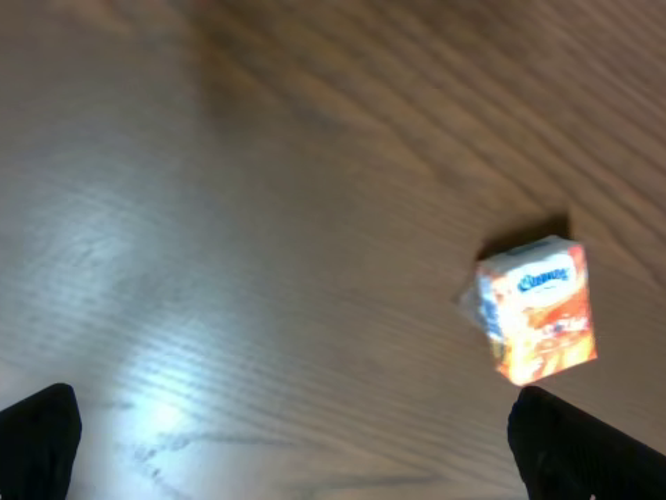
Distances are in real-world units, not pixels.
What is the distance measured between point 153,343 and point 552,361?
223 millimetres

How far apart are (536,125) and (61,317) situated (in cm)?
27.0

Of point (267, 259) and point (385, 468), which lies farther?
point (385, 468)

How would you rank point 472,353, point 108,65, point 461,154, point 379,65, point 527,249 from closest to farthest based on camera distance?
point 108,65
point 379,65
point 461,154
point 527,249
point 472,353

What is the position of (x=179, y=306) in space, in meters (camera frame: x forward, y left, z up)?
(0.234, 0.082, -0.030)

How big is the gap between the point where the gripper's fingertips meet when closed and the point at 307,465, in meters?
0.22

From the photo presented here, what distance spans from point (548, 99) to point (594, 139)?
0.129ft

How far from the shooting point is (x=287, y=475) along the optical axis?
0.29 meters

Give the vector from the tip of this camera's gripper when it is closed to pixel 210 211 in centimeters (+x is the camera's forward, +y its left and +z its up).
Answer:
(12.7, 5.2, 5.3)

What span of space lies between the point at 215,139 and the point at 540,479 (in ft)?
0.60

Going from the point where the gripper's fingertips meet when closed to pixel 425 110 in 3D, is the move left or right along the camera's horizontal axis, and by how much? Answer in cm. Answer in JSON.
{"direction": "right", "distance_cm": 5.5}

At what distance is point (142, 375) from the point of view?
0.24m

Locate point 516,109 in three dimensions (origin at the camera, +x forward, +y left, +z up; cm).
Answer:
(24.5, -9.5, 7.4)

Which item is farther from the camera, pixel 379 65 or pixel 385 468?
pixel 385 468

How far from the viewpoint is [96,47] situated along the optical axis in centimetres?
18.6

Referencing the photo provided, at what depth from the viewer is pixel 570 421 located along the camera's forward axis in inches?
3.17

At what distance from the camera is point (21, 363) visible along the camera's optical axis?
0.22 meters

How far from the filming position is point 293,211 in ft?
0.76

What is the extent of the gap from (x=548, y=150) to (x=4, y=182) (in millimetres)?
277

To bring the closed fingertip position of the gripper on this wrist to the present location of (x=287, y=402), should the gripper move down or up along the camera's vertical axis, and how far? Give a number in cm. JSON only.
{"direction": "down", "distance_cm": 5.8}

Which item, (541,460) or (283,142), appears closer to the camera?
(541,460)

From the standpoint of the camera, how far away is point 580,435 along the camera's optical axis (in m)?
0.08

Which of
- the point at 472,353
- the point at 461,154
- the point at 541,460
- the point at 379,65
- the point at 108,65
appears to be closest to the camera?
the point at 541,460

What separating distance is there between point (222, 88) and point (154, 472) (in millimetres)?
227

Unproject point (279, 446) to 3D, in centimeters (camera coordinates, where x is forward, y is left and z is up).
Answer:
(28.1, 3.4, -12.4)

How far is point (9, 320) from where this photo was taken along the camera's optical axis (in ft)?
0.70

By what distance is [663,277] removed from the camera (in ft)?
1.02
